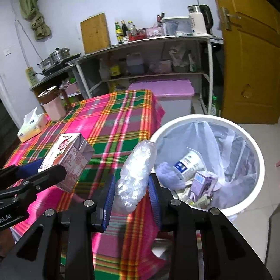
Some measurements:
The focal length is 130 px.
Q: State how much farther from the camera the purple-lidded box at x=163, y=90 is than point x=158, y=115. I need it in cm.
A: 42.3
Q: Please give distance of the purple-lidded box at x=163, y=90 from point x=98, y=210. I need it in cm.
A: 96.3
Q: Where along the depth axis is point x=53, y=125, counting from the camera? I need it in cm.
A: 45.0
Q: Point x=98, y=210 — depth? I need it in cm.
A: 7.0
Q: At what distance from the camera does point x=218, y=185 appear? I need it in cm.
A: 30.3
Q: what is distance between point x=158, y=115 and point x=231, y=129
I need it in cm.
A: 28.4
Q: Compare the depth of point x=185, y=105 and point x=231, y=129. Which is farther?
A: point x=185, y=105
